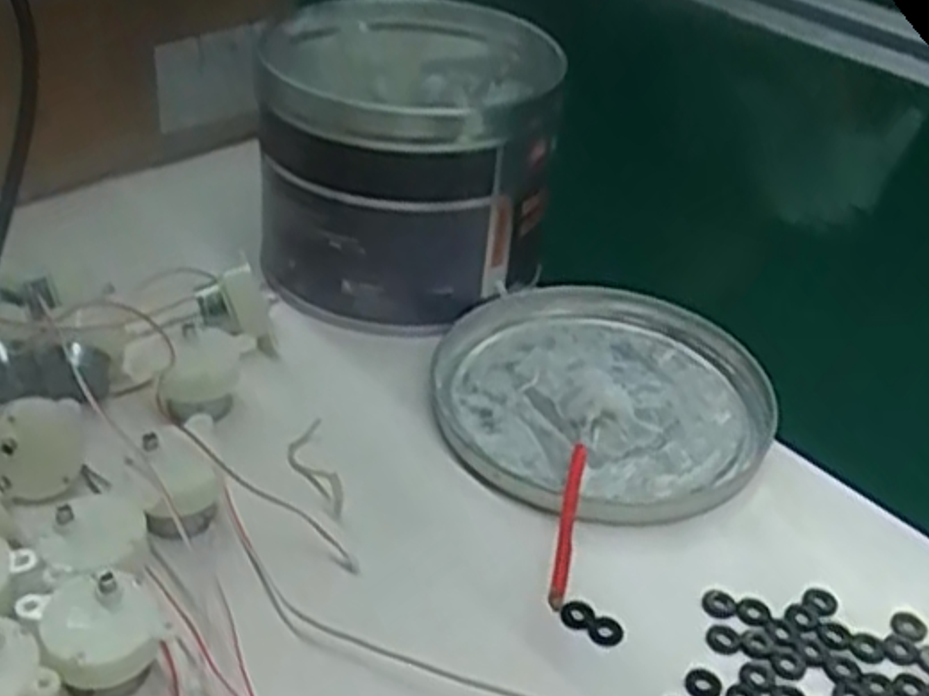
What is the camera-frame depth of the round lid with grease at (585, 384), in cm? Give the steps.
Edges: (431, 360), (772, 444)
Physical size parallel to the image plane ≈ 13.9 cm
Size in the image = √((772 − 431)² + (444 − 360)²) = 351 px
Focal length ≈ 1110 px
Depth = focal length × physical size ÷ size in the image = 1110 × 13.9 ÷ 351 = 44.0 cm
